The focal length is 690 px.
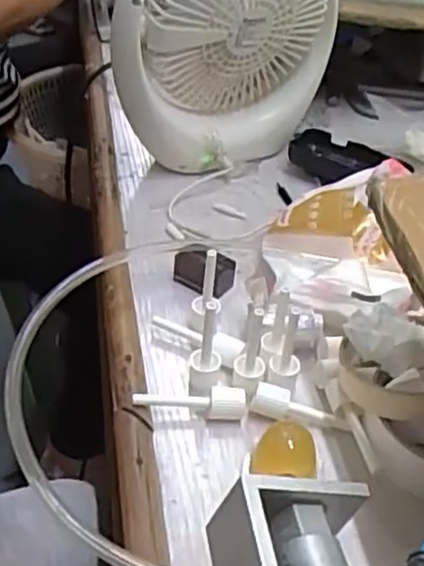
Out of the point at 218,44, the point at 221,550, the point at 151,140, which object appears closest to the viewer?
the point at 221,550

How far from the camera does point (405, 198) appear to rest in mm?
358

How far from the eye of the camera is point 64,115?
1.167 m

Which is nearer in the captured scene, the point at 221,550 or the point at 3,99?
the point at 221,550

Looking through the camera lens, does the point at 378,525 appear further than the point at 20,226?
No

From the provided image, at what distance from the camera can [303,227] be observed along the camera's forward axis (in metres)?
0.505

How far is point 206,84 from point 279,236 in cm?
16.5

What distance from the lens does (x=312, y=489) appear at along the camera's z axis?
283 millimetres

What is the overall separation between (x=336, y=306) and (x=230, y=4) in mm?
253

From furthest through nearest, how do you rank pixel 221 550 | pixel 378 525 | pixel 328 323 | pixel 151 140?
pixel 151 140 → pixel 328 323 → pixel 378 525 → pixel 221 550

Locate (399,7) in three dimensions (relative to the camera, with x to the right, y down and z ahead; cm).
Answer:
(18.3, -26.9, 65.5)

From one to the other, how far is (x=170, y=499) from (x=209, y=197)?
0.965 ft

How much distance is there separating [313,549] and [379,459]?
12.9 centimetres

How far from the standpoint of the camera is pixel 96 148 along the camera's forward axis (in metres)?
0.636

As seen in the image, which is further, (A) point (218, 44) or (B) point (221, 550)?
(A) point (218, 44)

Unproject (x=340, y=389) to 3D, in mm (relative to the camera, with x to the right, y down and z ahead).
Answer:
(76, 63, 407)

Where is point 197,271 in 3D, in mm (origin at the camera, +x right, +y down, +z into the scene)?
(-10, -9, 496)

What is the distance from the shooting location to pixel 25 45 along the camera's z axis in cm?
109.9

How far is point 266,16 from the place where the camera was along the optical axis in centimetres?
55.0

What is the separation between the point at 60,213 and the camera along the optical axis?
0.908m

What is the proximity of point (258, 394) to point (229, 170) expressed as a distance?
0.258 metres

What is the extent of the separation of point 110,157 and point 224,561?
424 millimetres

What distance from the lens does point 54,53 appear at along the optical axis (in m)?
1.104
